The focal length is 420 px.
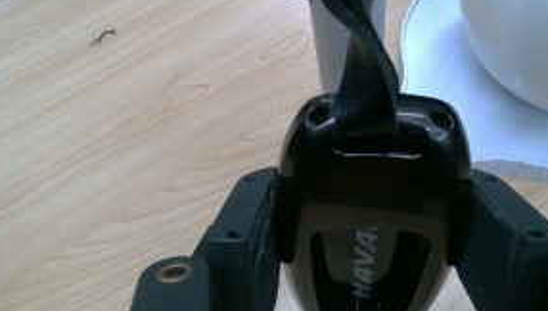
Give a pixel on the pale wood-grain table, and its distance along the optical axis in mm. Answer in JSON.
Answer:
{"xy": [69, 148], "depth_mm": 266}

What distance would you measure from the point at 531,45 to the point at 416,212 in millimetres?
119

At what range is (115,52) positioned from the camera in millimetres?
304

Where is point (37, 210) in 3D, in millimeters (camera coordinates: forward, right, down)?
(247, -132, 31)

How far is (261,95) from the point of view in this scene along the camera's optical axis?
0.264 m

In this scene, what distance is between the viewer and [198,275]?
0.225ft

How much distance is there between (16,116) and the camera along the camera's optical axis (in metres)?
0.288

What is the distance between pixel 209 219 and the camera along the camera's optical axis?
0.739 feet

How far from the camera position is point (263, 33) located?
0.956ft

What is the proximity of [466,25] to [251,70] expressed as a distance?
0.437 ft

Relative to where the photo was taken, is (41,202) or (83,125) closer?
(41,202)

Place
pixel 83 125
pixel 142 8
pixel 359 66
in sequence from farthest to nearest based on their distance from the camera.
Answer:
pixel 142 8, pixel 83 125, pixel 359 66

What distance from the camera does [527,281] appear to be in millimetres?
67

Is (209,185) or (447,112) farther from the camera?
(209,185)

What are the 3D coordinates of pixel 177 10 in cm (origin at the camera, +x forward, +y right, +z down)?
(31.8, -6.9, -10.5)

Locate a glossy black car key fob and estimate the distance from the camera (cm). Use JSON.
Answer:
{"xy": [365, 225], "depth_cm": 9.0}

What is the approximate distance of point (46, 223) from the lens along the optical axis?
9.51 inches

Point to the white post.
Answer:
(340, 33)

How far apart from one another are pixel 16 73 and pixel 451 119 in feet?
1.027

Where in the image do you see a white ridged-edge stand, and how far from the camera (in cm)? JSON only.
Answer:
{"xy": [531, 152], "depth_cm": 20.0}

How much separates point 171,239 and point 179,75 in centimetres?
11.3
